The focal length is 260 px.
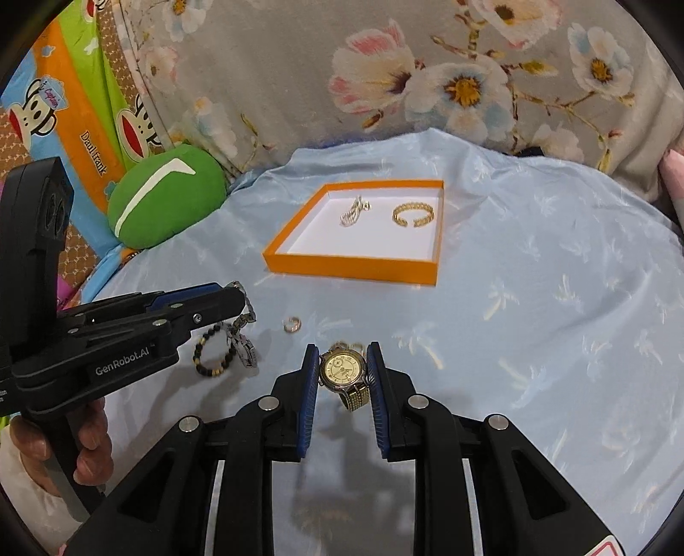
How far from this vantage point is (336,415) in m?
0.18

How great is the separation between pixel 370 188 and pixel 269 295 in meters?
0.25

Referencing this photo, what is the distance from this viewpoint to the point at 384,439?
6.8cm

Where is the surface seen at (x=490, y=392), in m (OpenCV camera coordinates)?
(0.110, 0.079, 0.165)

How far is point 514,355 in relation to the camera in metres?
0.18

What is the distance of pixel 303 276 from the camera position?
31.6 cm

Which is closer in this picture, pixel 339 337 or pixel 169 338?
pixel 169 338

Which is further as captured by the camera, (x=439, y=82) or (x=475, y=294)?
(x=439, y=82)

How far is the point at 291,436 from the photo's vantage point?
67mm

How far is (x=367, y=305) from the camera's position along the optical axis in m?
0.26

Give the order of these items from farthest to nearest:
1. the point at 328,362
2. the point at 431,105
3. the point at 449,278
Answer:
the point at 431,105 > the point at 449,278 > the point at 328,362

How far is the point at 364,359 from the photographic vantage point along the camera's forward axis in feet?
0.40

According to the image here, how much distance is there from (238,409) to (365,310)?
0.492 ft

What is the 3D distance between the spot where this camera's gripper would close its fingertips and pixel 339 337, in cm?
10.9

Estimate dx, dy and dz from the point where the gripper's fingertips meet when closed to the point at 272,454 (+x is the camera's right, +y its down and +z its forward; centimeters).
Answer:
(-2.2, 1.2, -6.6)

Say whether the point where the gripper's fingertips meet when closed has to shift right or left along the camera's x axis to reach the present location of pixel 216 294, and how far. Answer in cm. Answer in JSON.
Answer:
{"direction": "left", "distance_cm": 7.7}

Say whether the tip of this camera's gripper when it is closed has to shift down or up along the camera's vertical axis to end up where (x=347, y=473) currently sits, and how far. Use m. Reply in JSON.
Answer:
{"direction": "down", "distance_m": 0.089}

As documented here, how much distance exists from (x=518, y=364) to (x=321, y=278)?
225 millimetres

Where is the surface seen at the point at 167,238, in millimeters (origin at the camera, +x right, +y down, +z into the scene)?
(-439, -122, 548)

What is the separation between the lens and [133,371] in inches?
2.86

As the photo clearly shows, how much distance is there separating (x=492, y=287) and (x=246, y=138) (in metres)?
0.63

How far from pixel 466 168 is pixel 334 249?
0.26 m

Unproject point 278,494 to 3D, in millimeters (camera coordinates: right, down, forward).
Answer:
(-45, 145, 140)

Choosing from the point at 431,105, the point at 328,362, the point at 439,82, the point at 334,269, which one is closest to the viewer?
the point at 328,362

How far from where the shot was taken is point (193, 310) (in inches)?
4.85

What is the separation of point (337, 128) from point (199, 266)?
39.6 centimetres

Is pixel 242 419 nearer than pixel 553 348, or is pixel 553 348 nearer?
pixel 242 419
